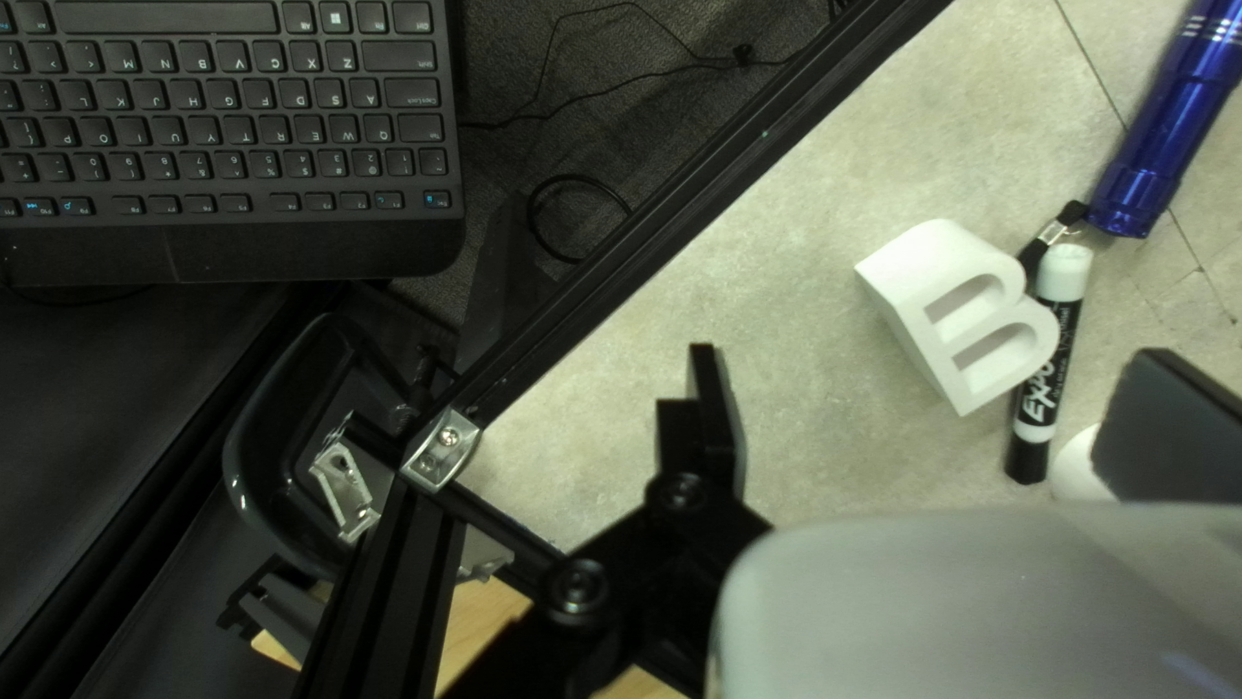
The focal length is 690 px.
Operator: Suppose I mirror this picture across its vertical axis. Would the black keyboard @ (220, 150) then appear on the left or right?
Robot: right
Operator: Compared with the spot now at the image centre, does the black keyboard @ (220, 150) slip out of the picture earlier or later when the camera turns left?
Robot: later
